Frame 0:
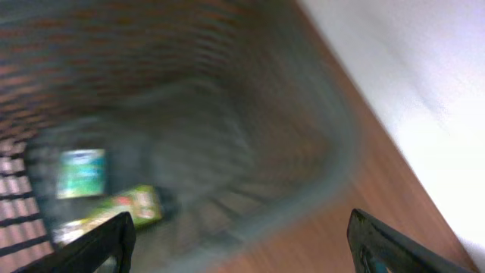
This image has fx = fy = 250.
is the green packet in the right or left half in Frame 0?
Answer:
left
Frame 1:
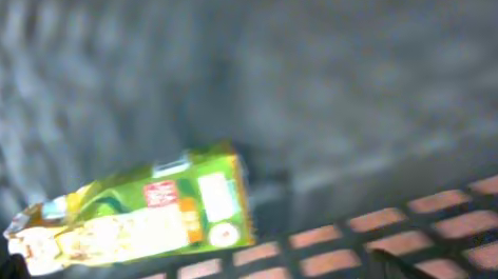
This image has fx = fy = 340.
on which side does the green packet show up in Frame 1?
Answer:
left
